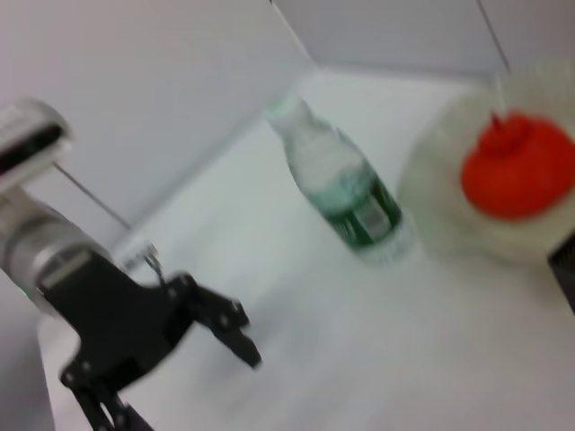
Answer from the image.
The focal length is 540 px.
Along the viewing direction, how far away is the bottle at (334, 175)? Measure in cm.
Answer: 42.0
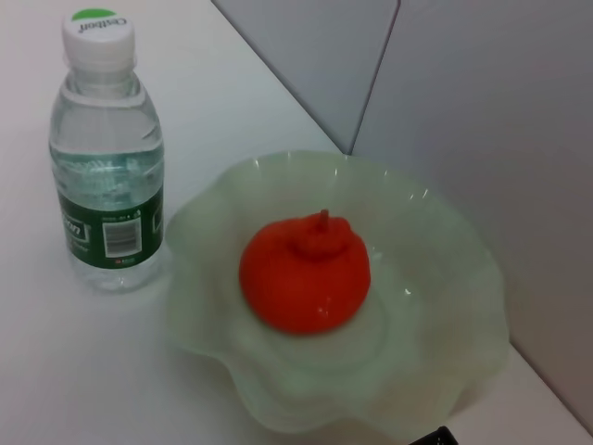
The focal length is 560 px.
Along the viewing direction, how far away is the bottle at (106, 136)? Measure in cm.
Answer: 28.4
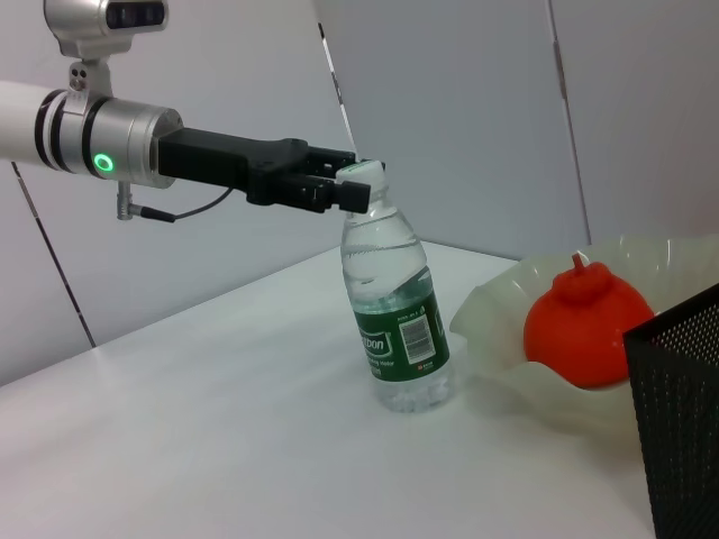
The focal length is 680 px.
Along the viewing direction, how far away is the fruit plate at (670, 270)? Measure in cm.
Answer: 51.2
